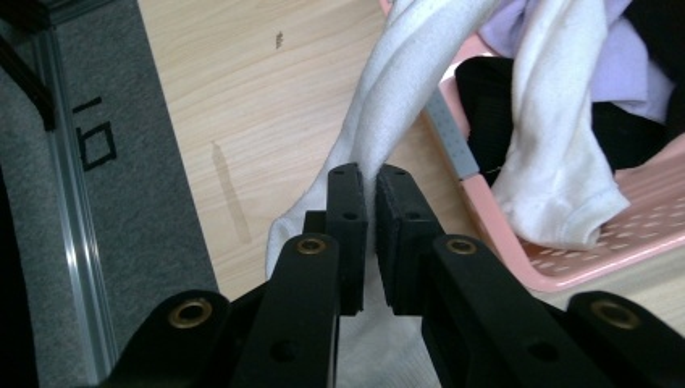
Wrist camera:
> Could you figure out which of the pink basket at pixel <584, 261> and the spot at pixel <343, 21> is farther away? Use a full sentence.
In terms of distance to the camera, between the pink basket at pixel <584, 261> and the spot at pixel <343, 21> the larger belongs to the spot at pixel <343, 21>.
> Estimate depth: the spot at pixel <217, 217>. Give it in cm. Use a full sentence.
Looking through the camera, the spot at pixel <217, 217> is about 28.2 centimetres away.
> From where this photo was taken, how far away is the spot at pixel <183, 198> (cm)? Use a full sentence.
The camera is separated from the spot at pixel <183, 198> by 98.4 centimetres.
